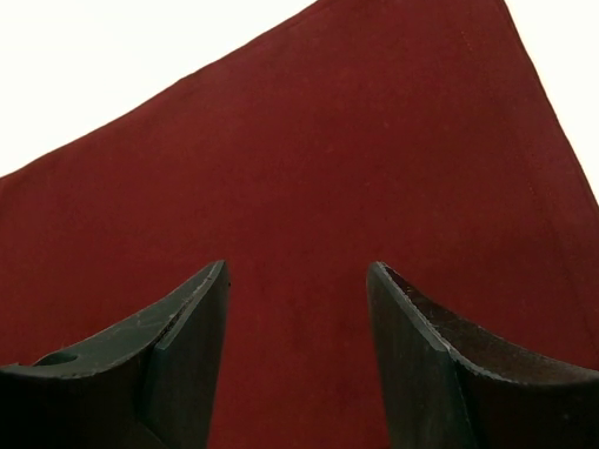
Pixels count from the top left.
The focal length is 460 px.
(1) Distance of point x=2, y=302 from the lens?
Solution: 0.323 m.
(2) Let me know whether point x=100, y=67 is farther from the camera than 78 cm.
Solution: no
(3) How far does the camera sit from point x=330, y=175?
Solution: I'd estimate 0.255 m.
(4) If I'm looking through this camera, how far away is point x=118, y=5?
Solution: Depth: 0.310 m.
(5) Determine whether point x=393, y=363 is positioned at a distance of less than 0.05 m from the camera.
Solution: no
